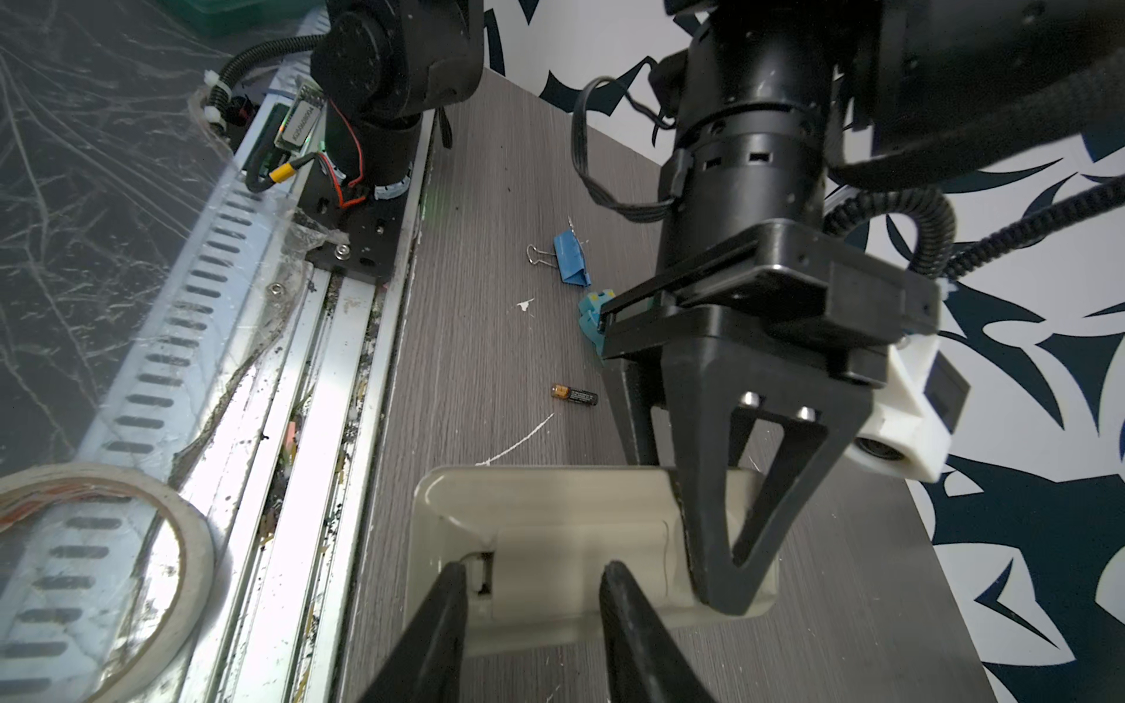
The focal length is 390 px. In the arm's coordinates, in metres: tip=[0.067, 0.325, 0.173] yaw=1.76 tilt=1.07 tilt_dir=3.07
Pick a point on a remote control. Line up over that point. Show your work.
Remote control: at (548, 511)
Where the gripper would land: (506, 585)
Gap right in the image ~ 0.010 m
Gap up in the image ~ 0.019 m
Image right, in the arm's axes = (cos(yaw), sin(yaw)) = (cos(1.76), sin(1.76)) = (-0.188, 0.982)
Image up, in the arm's axes = (-sin(yaw), cos(yaw)) = (-0.982, -0.188)
Move = gap right * image right + gap up * image up = 0.010 * (-0.188, 0.982) + 0.019 * (-0.982, -0.188) = (-0.021, 0.006) m
New position = tip + move = (0.067, 0.325) + (-0.021, 0.006) = (0.046, 0.331) m
Distance to move = sqrt((-0.021)**2 + 0.006**2) = 0.022 m
Already lined up (within 0.02 m)? 0.022 >= 0.02, so no
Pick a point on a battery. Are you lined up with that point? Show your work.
Battery: at (575, 396)
Where the gripper would land: (506, 585)
Gap right in the image ~ 0.117 m
Gap up in the image ~ 0.141 m
Image right, in the arm's axes = (cos(yaw), sin(yaw)) = (cos(1.76), sin(1.76)) = (-0.188, 0.982)
Image up, in the arm's axes = (-sin(yaw), cos(yaw)) = (-0.982, -0.188)
Move = gap right * image right + gap up * image up = 0.117 * (-0.188, 0.982) + 0.141 * (-0.982, -0.188) = (-0.160, 0.088) m
New position = tip + move = (0.067, 0.325) + (-0.160, 0.088) = (-0.093, 0.413) m
Distance to move = sqrt((-0.160)**2 + 0.088**2) = 0.183 m
Lined up (within 0.02 m)? 0.183 >= 0.02, so no
